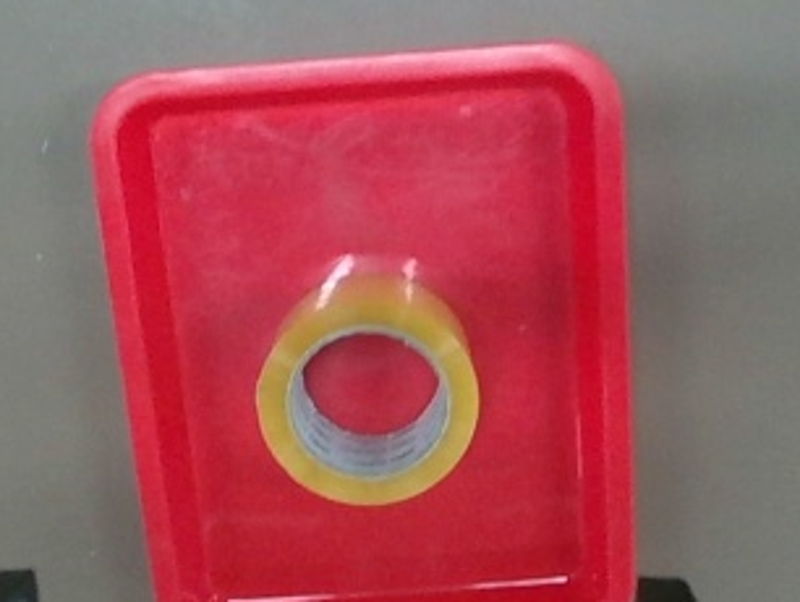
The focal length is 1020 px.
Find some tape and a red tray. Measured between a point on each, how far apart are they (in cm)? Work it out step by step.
Tape: at (359, 467), depth ≈ 53.1 cm
Red tray: at (416, 205), depth ≈ 54.1 cm
Difference across the image ≈ 14.1 cm
Depth difference = 54.1 - 53.1 = 1.0 cm
Distance = √(difference across the image² + depth difference²) = √(14.1² + 1.0²) = 14.1 cm
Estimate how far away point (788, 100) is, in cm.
53.1
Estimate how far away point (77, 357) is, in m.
0.558
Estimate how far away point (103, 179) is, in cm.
50.6
